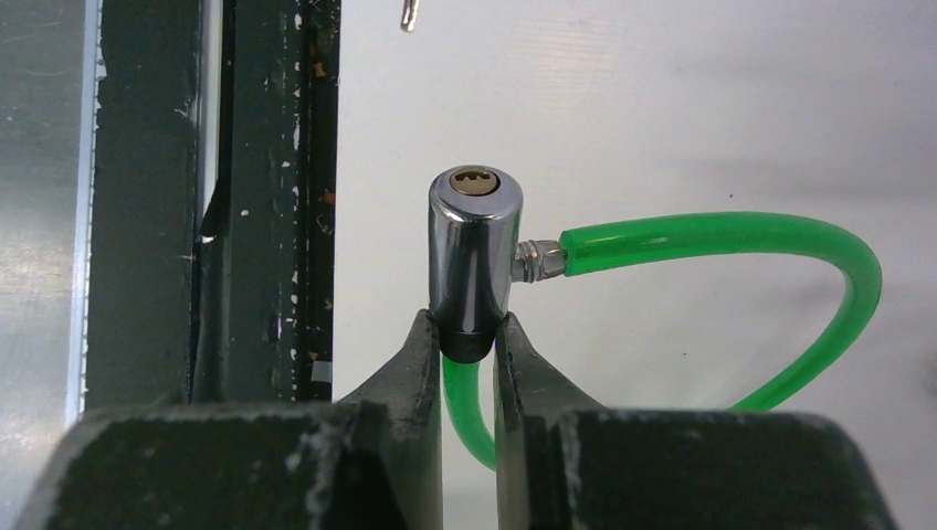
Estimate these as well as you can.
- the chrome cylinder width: 2 cm
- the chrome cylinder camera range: 11 cm
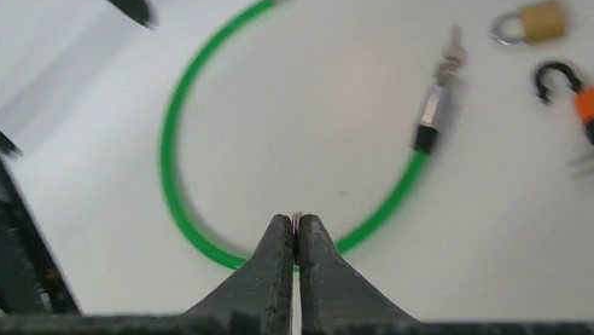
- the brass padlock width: 4 cm
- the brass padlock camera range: 44 cm
